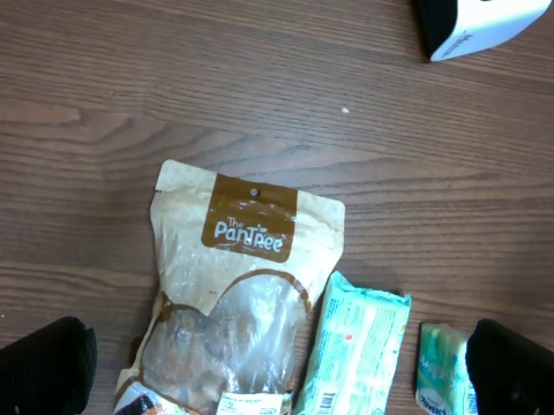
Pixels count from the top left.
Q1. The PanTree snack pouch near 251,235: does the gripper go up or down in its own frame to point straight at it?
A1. down

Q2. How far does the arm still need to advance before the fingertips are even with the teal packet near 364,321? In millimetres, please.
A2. ~162 millimetres

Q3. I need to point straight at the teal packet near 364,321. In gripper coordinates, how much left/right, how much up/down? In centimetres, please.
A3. 8 centimetres right; 14 centimetres down

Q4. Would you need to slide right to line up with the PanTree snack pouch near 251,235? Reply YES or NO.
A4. NO

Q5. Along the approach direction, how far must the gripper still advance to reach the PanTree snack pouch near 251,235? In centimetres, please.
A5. ~18 centimetres

